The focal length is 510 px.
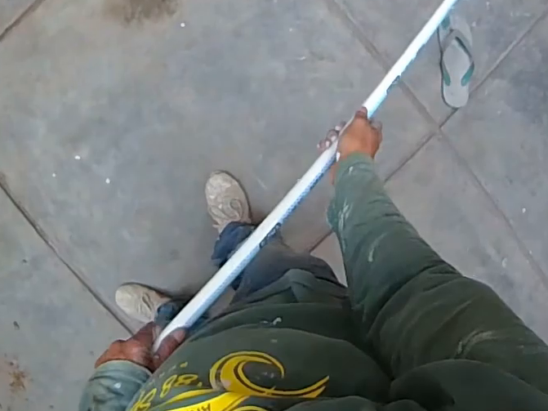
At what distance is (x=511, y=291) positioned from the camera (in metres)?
1.469

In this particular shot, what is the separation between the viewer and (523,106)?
1348mm

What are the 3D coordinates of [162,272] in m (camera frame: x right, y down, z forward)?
(-0.295, 0.185, 1.337)

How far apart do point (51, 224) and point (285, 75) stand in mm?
757

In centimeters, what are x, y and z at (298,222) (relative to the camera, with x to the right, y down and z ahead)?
(6.7, 4.7, 139.2)

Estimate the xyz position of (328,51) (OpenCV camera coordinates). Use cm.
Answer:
(14.7, -40.0, 127.5)

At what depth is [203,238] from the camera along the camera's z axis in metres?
1.330

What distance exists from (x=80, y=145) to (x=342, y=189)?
0.884m

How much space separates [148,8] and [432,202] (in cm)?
94.4

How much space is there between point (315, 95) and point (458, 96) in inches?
16.01

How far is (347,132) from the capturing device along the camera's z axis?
66.4 centimetres

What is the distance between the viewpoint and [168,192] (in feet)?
4.290

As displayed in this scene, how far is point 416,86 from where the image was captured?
1.301 meters

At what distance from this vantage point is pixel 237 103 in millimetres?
1287

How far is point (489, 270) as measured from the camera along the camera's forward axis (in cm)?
143.9

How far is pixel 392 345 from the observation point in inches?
15.73
